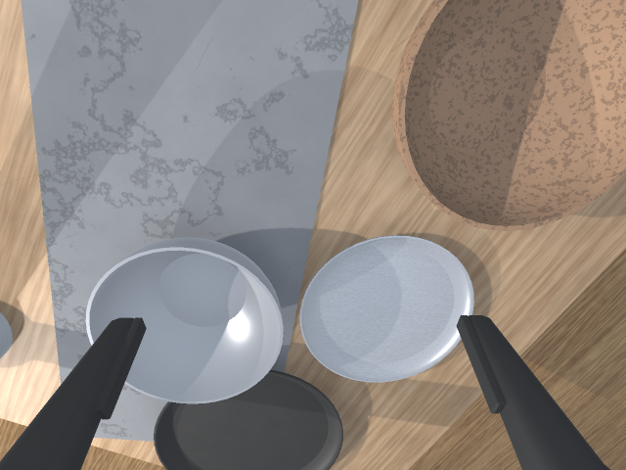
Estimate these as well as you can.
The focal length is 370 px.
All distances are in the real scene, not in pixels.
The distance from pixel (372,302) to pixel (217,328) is 16.6 cm.
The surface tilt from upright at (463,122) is 90°.
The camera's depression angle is 66°.
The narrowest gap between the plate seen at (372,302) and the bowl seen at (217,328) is 3.6 cm.
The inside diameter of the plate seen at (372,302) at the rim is 18.3 cm.
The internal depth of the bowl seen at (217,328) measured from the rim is 6.5 cm.
